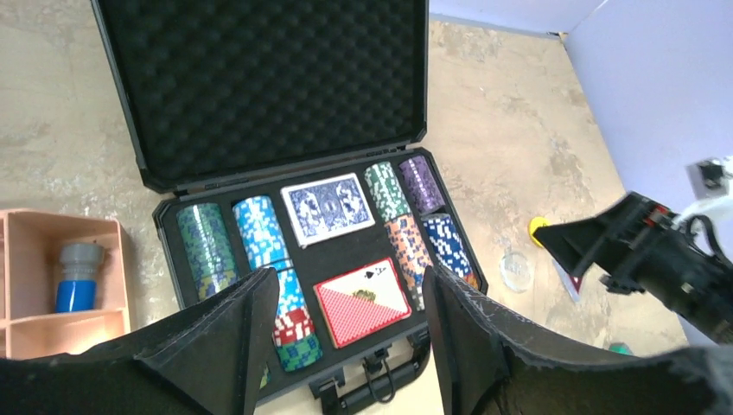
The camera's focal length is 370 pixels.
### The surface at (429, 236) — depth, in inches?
From where the picture was taken, the surface at (429, 236) is about 17.8 inches away.

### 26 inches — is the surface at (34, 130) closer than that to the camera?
yes

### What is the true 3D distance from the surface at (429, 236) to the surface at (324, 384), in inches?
The Euclidean distance from the surface at (429, 236) to the surface at (324, 384) measures 7.9 inches.

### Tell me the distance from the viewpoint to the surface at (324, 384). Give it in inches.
The surface at (324, 384) sits 14.2 inches from the camera.

